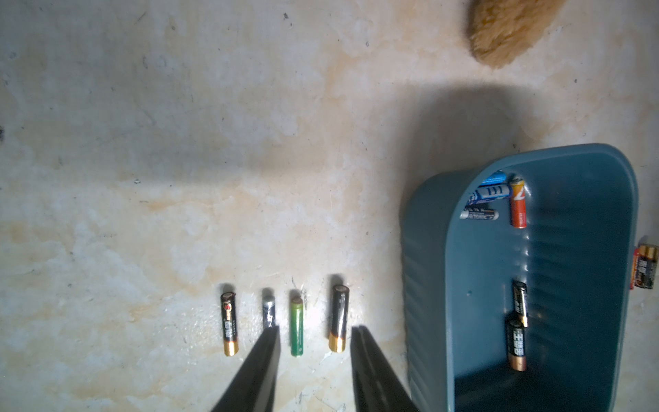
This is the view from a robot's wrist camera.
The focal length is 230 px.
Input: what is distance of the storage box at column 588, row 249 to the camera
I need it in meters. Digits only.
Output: 0.194
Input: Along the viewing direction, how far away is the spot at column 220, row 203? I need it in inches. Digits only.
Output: 6.5
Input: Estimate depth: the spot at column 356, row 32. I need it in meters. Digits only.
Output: 0.171
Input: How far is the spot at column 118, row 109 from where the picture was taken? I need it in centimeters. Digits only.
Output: 14.5
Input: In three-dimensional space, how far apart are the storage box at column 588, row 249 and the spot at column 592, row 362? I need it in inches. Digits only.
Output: 3.5
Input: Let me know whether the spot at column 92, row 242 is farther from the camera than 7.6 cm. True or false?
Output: True
